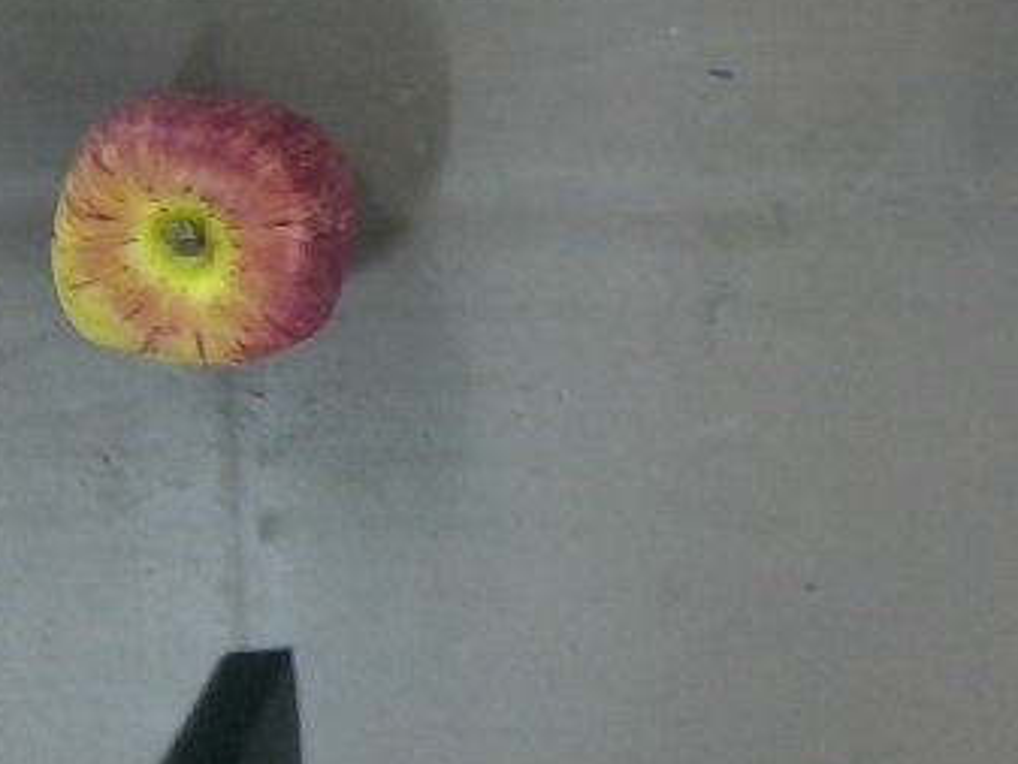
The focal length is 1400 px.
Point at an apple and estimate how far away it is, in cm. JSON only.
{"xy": [206, 209], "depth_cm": 31.3}
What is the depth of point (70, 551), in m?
0.387
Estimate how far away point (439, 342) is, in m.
0.378
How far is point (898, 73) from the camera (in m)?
0.367
